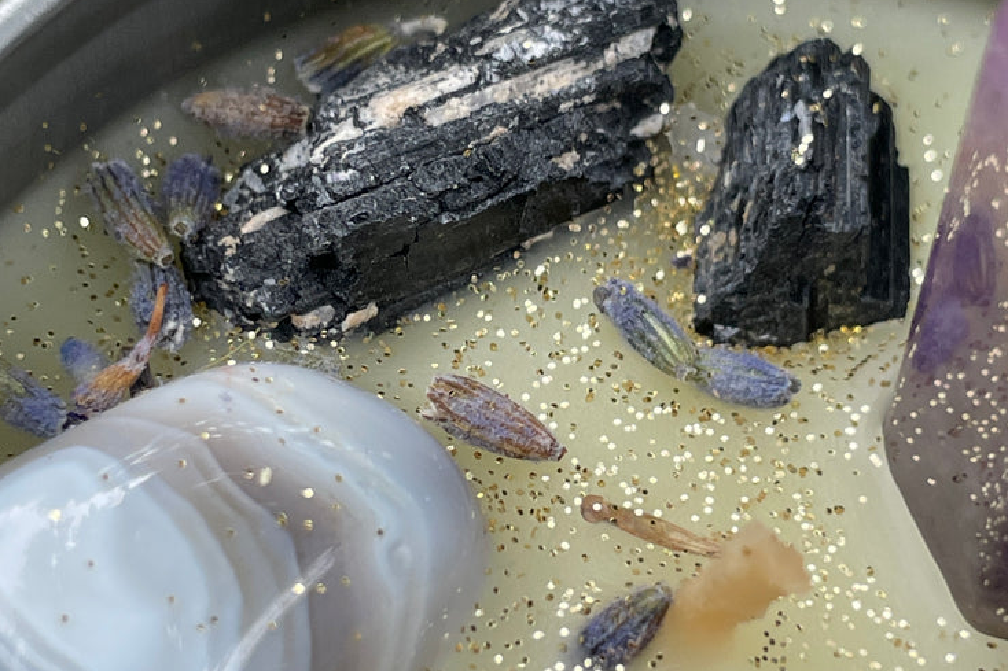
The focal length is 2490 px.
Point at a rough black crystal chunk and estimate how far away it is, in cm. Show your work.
Pixel: (449, 150)
Endpoints: (213, 303), (672, 7)
Size in the image = √((672 − 213)² + (303 − 7)²) = 546 px
True size ≈ 2.1 cm
Distance from the camera = focal length × true size / size in the image = 2490 × 2.1 / 546 = 9.6 cm
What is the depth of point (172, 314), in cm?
9.7
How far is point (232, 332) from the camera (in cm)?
9.7
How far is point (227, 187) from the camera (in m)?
0.099
